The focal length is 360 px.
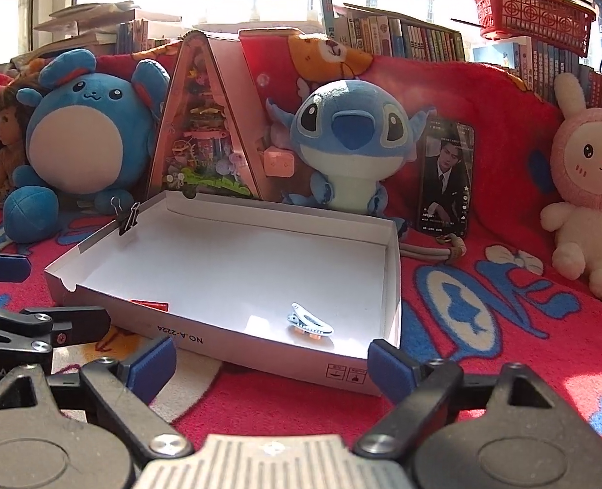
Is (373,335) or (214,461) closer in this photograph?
(214,461)

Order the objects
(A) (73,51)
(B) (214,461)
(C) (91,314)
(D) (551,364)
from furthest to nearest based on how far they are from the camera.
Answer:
1. (A) (73,51)
2. (D) (551,364)
3. (C) (91,314)
4. (B) (214,461)

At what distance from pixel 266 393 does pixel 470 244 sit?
1.132 ft

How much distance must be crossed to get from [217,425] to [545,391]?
0.627ft

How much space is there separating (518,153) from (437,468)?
1.741 feet

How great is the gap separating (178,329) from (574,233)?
1.587 ft

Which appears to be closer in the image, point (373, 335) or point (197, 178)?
point (373, 335)

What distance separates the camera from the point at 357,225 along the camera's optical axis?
41.5cm

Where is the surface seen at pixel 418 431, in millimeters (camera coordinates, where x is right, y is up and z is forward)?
(24, -36, 61)

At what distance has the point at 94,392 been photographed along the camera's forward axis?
2.64 inches

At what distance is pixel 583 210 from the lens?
0.376 metres

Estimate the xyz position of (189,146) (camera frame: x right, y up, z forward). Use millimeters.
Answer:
(-145, 129, 444)

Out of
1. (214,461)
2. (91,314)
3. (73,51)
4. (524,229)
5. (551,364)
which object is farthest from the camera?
(524,229)

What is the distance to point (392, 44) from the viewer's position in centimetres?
48.8

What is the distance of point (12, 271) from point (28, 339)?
4.61 inches

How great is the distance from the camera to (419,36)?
18.79 inches

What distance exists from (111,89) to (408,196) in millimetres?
432

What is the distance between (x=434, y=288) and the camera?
13.61 inches

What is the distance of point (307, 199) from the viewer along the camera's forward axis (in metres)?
0.438

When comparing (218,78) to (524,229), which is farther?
(524,229)

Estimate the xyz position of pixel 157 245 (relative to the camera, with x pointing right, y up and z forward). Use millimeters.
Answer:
(-160, 0, 380)

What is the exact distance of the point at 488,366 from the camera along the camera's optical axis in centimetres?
25.4

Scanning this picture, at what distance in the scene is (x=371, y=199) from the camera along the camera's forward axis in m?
0.424
